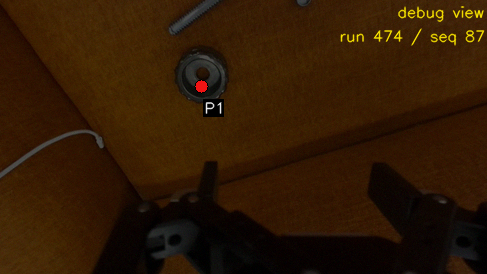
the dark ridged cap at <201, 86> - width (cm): 6.0
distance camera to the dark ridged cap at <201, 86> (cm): 33.3
